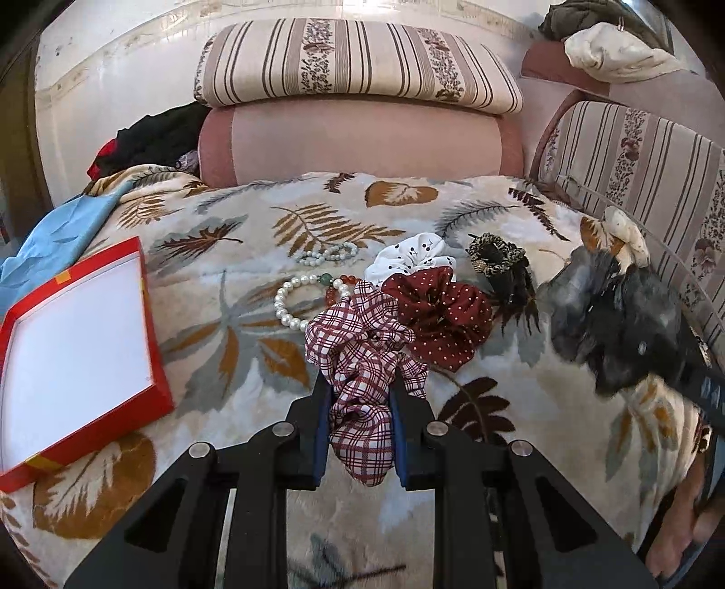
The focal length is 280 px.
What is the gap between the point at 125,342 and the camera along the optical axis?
0.178 metres

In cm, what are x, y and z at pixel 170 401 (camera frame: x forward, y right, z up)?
(14.7, -12.8, -6.6)

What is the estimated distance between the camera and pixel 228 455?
67 millimetres

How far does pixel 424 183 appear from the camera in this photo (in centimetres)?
50.9

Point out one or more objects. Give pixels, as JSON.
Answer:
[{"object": "red box", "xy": [72, 344]}]

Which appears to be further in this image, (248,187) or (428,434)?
(248,187)

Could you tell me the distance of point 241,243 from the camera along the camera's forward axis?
304mm

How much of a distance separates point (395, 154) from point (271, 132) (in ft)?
0.886

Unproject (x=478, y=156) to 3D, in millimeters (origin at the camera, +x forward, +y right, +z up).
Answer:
(557, 282, 352)

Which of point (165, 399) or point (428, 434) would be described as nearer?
point (428, 434)

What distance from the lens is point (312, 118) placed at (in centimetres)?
48.0

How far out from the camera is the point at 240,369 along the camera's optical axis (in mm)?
186

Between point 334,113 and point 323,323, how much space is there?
0.547 meters

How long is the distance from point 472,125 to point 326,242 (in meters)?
0.507

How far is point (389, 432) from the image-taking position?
0.090 meters

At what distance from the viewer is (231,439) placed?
0.144 m

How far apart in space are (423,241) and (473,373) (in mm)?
133

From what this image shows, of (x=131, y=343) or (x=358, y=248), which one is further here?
(x=358, y=248)
